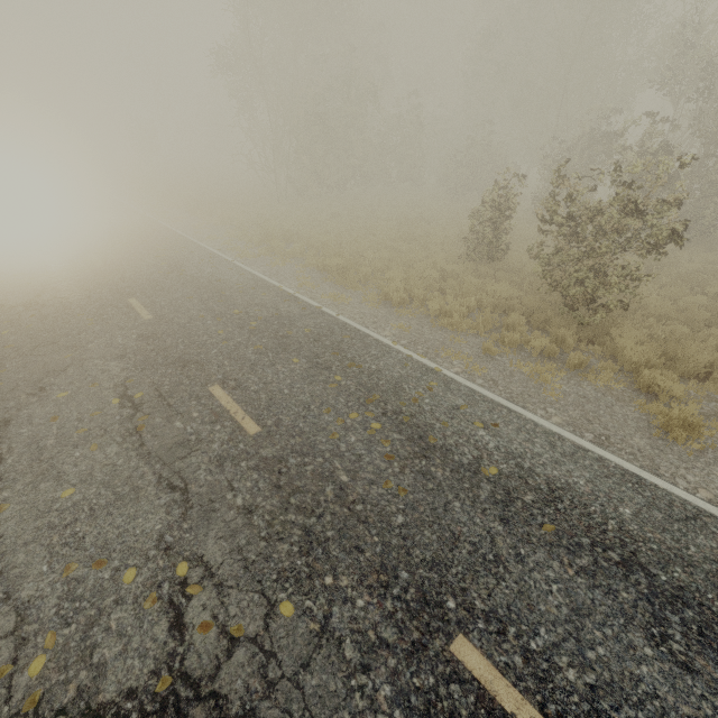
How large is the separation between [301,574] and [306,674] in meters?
0.80

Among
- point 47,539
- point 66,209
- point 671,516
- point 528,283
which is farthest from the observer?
point 66,209

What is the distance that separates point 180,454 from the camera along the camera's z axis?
4945 mm

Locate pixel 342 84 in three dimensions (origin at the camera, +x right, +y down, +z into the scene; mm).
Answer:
(-934, -15747, 20609)

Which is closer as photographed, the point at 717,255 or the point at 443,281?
the point at 443,281

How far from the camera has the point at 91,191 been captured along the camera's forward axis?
24.3 metres

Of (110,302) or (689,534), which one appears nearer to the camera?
(689,534)

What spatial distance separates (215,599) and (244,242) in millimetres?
14075

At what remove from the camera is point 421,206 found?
2175 centimetres

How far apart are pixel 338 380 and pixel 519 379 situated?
361 centimetres

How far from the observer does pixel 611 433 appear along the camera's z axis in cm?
587

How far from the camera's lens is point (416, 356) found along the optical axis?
7465 millimetres

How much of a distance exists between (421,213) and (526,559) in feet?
59.1

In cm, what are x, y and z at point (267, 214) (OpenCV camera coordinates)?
(-479, -755, 1881)

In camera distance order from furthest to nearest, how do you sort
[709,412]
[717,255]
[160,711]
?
[717,255] > [709,412] > [160,711]

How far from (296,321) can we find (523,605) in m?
6.78

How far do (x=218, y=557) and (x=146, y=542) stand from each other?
853 millimetres

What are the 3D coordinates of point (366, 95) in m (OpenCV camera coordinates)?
(0.43, -15.40, 21.02)

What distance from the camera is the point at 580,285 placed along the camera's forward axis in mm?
8812

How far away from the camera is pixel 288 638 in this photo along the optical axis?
3.19 meters

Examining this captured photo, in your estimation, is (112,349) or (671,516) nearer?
(671,516)

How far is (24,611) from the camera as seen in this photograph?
133 inches
